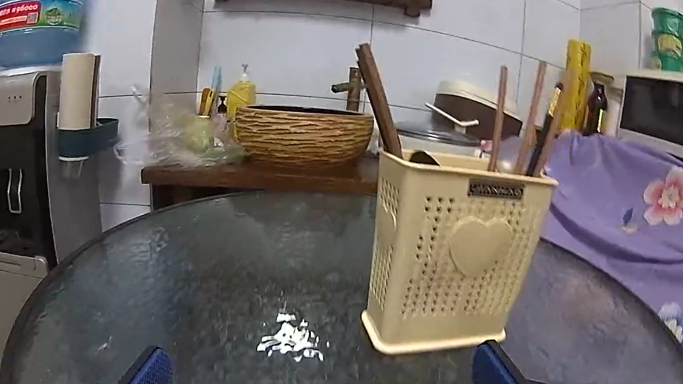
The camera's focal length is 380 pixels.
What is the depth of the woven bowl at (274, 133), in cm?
92.7
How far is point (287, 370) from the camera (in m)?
0.27
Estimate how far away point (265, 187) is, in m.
0.87
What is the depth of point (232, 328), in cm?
31.2
